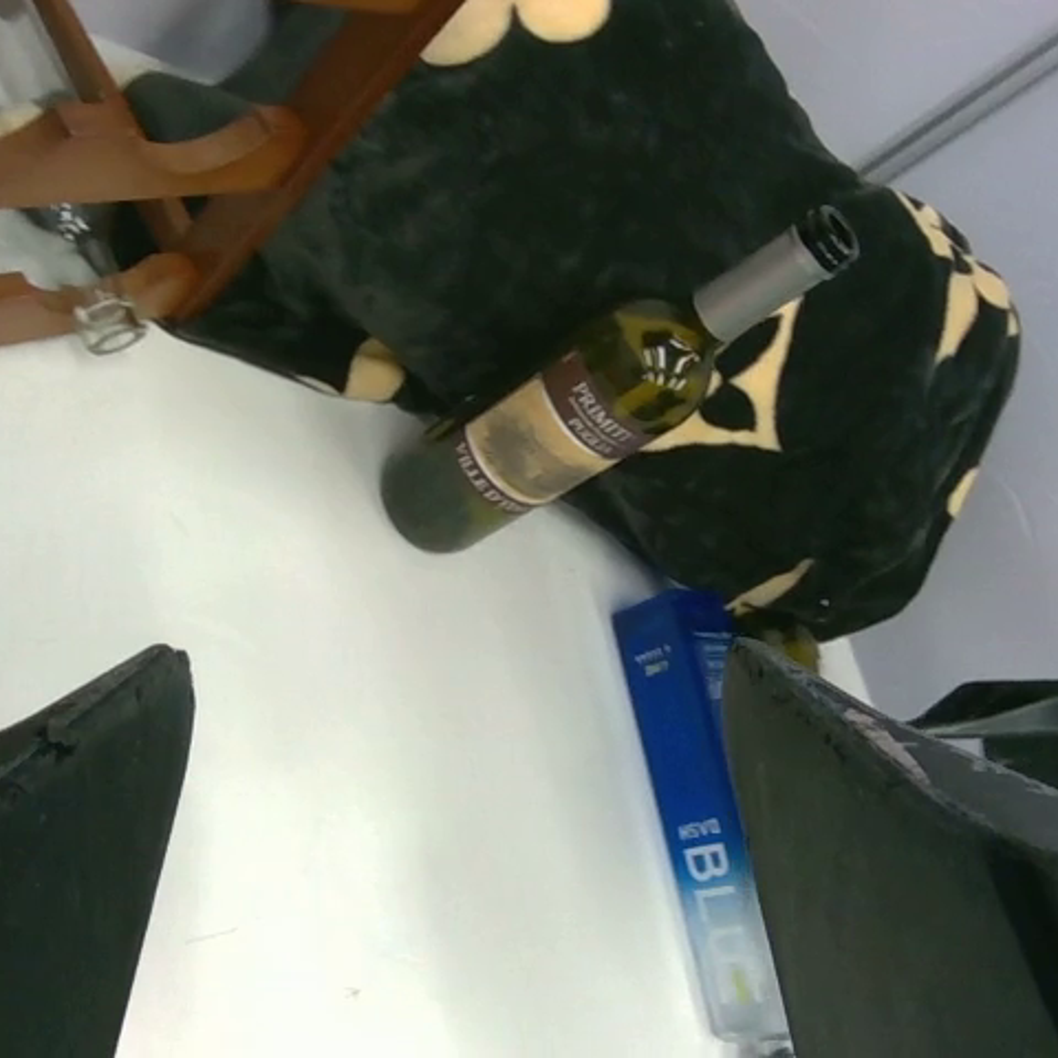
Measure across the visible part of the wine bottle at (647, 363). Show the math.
Real size: about 28.8 cm
Edges: (392, 522), (853, 237)
Size in pixels = sqrt((853 - 392)^2 + (522 - 237)^2) = 542 px
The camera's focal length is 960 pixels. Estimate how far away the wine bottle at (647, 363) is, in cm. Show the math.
Distance from the camera = focal length * real size / size in pixels = 960 * 28.8 / 542 = 51.0 cm
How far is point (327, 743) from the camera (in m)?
0.485
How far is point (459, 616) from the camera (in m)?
0.579
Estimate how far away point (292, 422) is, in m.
0.553
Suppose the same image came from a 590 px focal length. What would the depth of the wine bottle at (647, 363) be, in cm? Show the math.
Distance from the camera = focal length * real size / size in pixels = 590 * 28.8 / 542 = 31.4 cm
